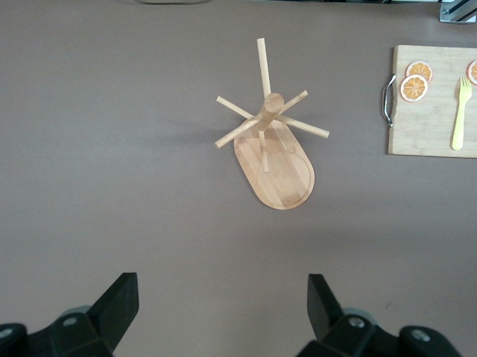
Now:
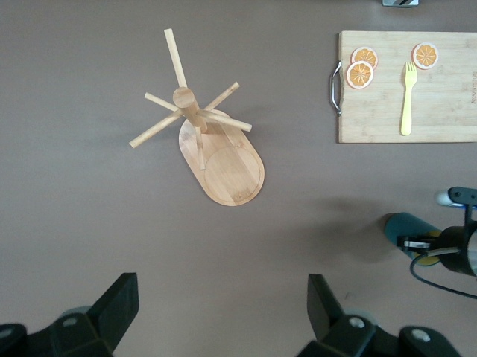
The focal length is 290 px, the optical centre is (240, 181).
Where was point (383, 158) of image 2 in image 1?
[431, 171]
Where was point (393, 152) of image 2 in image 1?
[442, 166]
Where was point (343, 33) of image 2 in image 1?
[399, 47]
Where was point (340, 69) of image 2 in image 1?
[394, 82]
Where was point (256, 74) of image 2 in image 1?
[312, 83]
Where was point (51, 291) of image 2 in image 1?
[102, 281]
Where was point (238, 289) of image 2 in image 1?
[281, 292]
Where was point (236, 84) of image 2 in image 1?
[305, 92]
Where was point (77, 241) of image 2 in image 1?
[130, 234]
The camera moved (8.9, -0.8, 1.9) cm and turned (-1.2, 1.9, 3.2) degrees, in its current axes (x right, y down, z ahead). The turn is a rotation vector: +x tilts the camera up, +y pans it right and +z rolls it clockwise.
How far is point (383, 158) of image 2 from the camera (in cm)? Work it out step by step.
Same point in image 1: (431, 171)
Lens distortion: small
With the camera's turn undone = (431, 171) rotated by (1.2, -1.9, -3.2) degrees = (417, 155)
Shift in x = 417 - 383 = 34 px
Pixels from centre = 417 - 240 = 177 px
Depth = (focal length * move right - pixels from centre * move ahead) / shift = (290 * 8.9 - 177 * 1.9) / 34 = (2581 - 336.3) / 34 = 2244.7 / 34 = 66.0 cm
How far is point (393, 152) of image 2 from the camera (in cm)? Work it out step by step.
Same point in image 1: (442, 166)
Lens distortion: small
With the camera's turn undone = (442, 166) rotated by (1.2, -1.9, -3.2) degrees = (427, 150)
Shift in x = 427 - 393 = 34 px
Pixels from centre = 427 - 240 = 187 px
Depth = (focal length * move right - pixels from centre * move ahead) / shift = (290 * 8.9 - 187 * 1.9) / 34 = (2581 - 355.3) / 34 = 2225.7 / 34 = 65.5 cm
